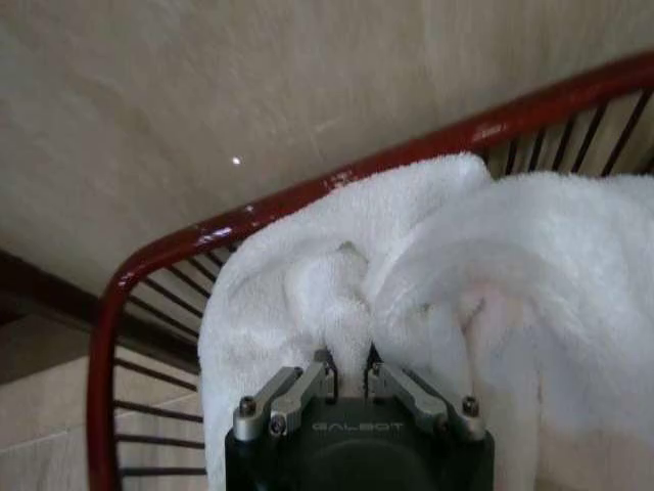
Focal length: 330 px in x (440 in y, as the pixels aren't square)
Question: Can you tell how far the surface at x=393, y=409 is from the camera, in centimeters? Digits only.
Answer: 13.9

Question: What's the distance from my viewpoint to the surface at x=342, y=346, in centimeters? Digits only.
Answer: 18.8

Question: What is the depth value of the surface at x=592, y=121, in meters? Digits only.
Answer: 0.211

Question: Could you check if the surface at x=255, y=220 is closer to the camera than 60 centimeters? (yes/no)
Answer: yes

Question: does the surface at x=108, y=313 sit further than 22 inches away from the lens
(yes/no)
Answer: no

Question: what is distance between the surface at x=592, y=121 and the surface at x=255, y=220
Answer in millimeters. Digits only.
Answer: 224

